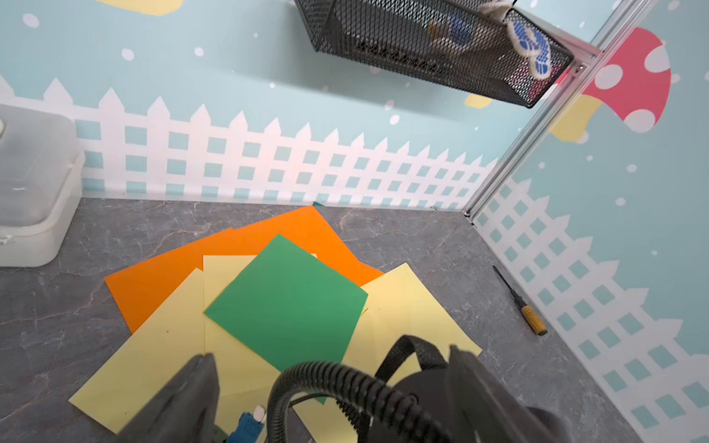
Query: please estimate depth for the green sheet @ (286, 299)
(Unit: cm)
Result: Its depth is about 48.9 centimetres.
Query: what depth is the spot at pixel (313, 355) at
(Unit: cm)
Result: Roughly 44.8 centimetres from the viewpoint.
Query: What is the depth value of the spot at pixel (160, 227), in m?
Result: The camera is 0.478 metres from the spot at pixel (160, 227).
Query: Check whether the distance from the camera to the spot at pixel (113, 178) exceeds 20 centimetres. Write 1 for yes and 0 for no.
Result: 1
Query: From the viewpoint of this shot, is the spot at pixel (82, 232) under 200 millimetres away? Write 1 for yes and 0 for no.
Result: 0
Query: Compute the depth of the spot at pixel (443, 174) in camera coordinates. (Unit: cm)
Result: The spot at pixel (443, 174) sits about 82.5 centimetres away.
